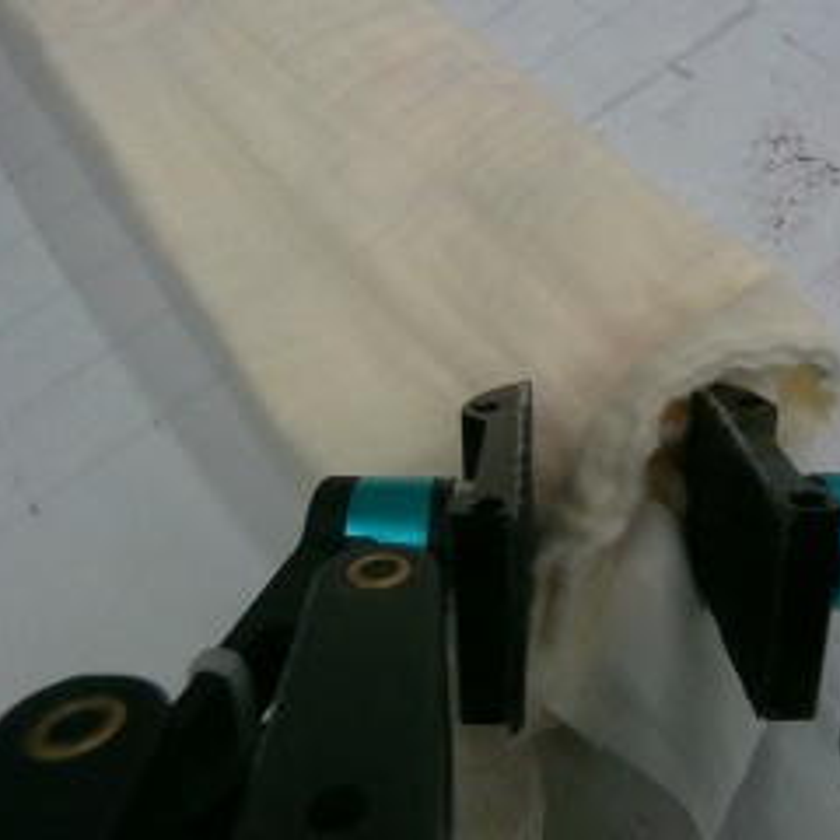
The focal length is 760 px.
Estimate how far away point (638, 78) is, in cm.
15.4
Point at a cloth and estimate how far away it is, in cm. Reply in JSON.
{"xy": [421, 253], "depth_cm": 12.9}
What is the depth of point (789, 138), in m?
0.142
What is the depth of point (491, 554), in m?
0.071
